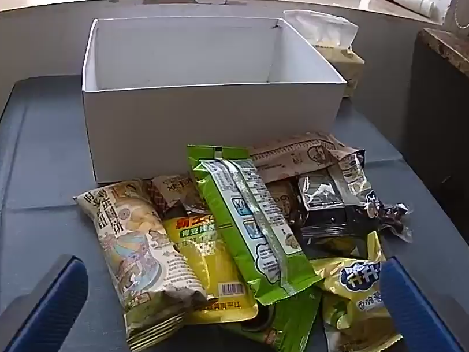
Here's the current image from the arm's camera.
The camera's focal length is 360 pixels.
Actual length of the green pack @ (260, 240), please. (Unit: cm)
around 15.1 cm
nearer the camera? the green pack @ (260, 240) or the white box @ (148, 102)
the green pack
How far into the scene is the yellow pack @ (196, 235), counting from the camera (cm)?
around 31.9 cm
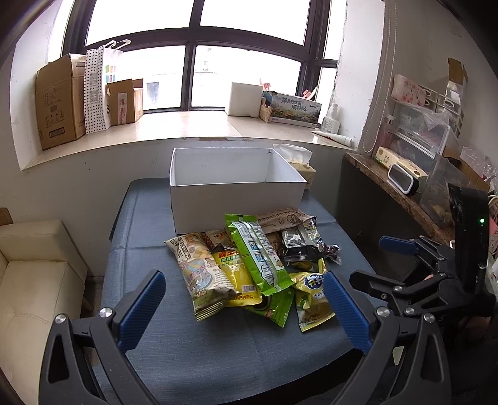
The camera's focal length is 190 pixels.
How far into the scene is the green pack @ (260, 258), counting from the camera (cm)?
around 29.7 cm
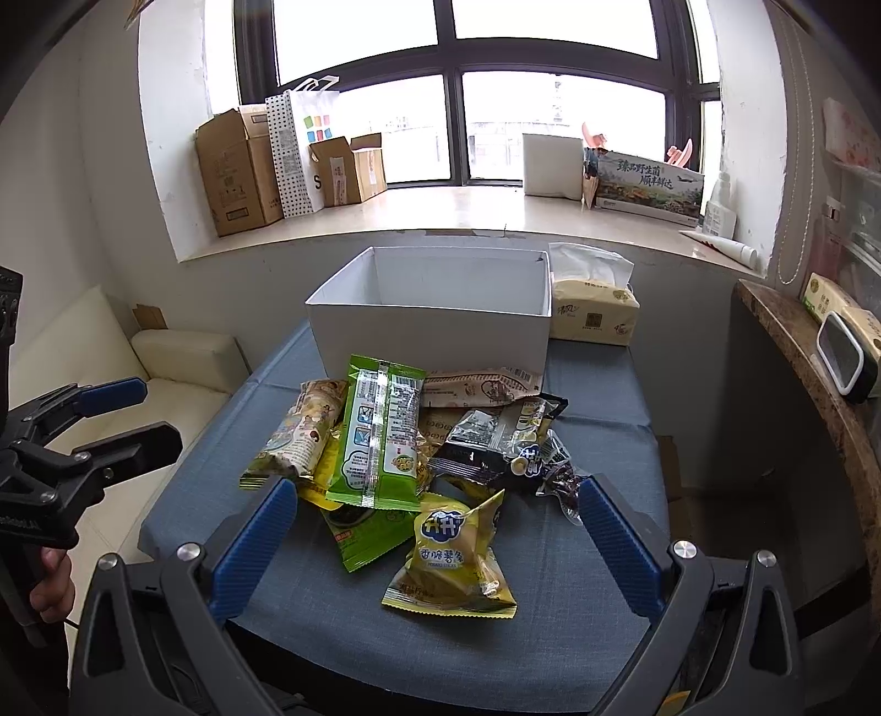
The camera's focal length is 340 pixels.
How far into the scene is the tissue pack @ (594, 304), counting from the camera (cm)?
around 43.6 cm
